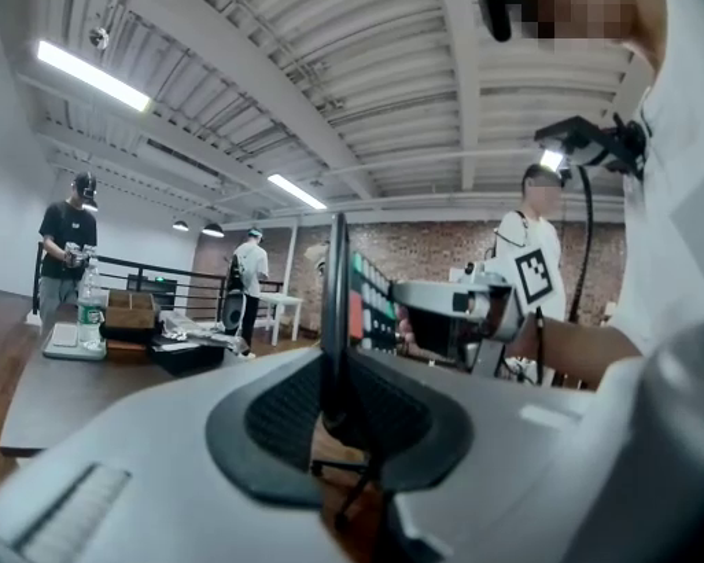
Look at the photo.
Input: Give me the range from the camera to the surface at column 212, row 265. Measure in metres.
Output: 5.69 m.
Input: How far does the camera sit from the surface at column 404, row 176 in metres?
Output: 3.12 m.
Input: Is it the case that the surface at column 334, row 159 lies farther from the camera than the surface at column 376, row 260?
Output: No.
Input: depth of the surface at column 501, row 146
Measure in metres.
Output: 2.01 m.
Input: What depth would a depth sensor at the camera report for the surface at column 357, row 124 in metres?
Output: 2.03 m.
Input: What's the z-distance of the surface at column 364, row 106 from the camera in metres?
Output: 1.73 m.
